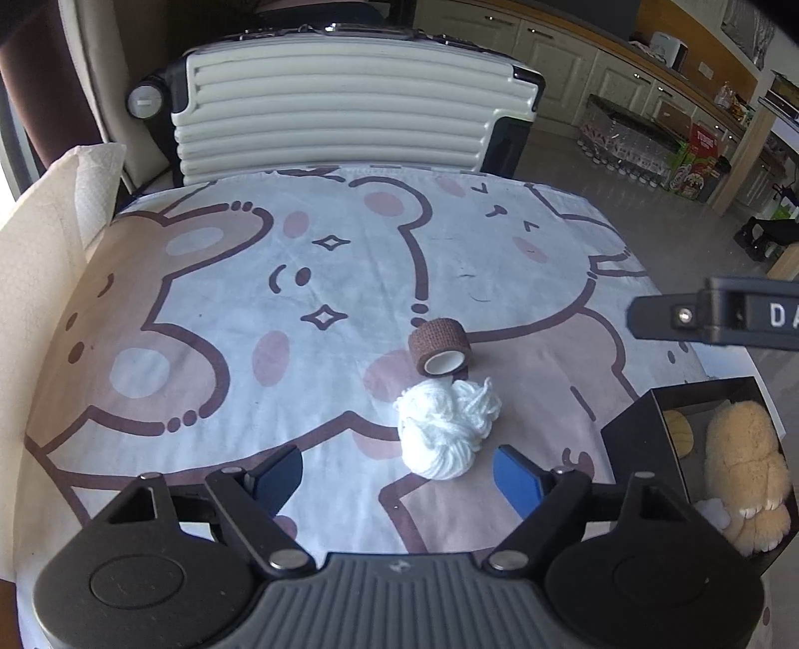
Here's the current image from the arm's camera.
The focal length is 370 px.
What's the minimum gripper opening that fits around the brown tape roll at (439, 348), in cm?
4.2 cm
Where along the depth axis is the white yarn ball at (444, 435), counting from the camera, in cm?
21.9 cm
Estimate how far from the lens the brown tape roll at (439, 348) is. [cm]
25.3 cm
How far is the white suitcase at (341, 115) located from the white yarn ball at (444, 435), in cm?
39.9 cm
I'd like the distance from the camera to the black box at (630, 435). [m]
0.240 m
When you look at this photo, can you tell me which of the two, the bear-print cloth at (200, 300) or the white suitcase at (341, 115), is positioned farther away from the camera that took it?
the white suitcase
